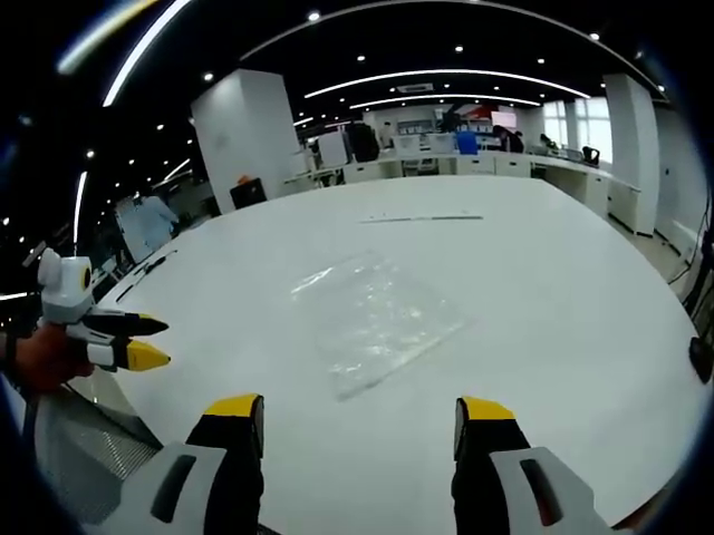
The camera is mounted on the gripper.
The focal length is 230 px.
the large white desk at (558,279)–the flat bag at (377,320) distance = 24.2 cm
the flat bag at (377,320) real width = 15.0 cm
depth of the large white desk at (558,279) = 21.8 cm
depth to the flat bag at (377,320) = 25.3 cm
